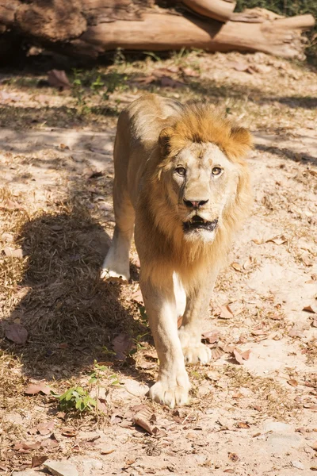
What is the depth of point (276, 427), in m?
8.690
